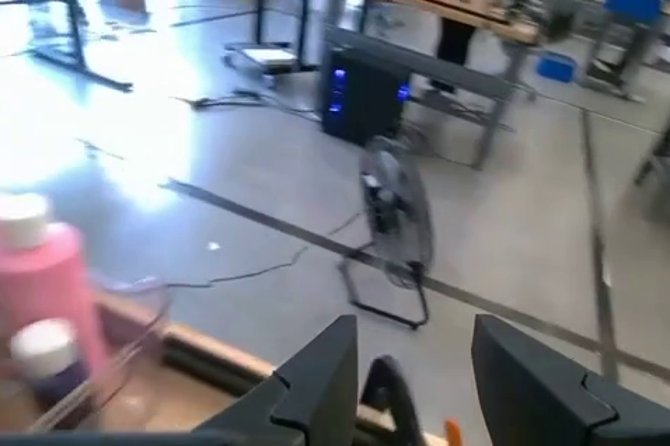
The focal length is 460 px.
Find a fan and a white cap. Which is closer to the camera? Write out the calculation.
Fan: at (395, 204), depth ≈ 156.3 cm
White cap: at (44, 345), depth ≈ 25.9 cm
Depths: 25.9 < 156.3
Closer to the camera: white cap
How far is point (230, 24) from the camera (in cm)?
423.1
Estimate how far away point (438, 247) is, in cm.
215.2
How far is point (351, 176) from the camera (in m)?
2.515
